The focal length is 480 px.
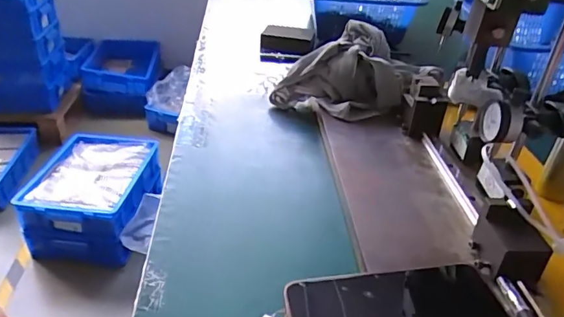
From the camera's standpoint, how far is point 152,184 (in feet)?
5.600

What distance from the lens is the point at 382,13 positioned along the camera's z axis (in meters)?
0.892

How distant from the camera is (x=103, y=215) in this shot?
53.90 inches

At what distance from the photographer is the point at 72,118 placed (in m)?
2.284

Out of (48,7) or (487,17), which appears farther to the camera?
(48,7)

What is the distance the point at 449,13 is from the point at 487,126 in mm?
273

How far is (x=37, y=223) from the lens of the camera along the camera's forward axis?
1.437 metres

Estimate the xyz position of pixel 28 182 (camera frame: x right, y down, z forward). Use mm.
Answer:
(-789, 73, 1482)

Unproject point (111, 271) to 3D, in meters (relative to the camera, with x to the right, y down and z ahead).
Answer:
(-0.509, 0.337, 1.422)

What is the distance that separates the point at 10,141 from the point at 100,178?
0.669 meters

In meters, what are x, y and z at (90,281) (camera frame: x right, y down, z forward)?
(-0.567, 0.363, 1.412)

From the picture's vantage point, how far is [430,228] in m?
0.462

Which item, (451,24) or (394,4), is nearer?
(451,24)

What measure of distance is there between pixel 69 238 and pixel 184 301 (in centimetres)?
118.9

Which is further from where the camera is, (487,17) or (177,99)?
(177,99)

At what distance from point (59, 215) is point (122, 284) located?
27.5cm

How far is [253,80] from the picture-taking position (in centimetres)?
80.1

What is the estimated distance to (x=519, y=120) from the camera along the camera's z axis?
407mm

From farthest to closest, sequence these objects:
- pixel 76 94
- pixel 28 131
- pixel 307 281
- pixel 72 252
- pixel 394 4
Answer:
pixel 76 94 > pixel 28 131 > pixel 72 252 > pixel 394 4 > pixel 307 281

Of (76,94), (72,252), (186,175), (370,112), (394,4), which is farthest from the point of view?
(76,94)

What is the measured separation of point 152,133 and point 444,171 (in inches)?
71.84

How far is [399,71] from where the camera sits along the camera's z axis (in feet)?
2.256

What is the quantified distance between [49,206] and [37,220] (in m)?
0.075
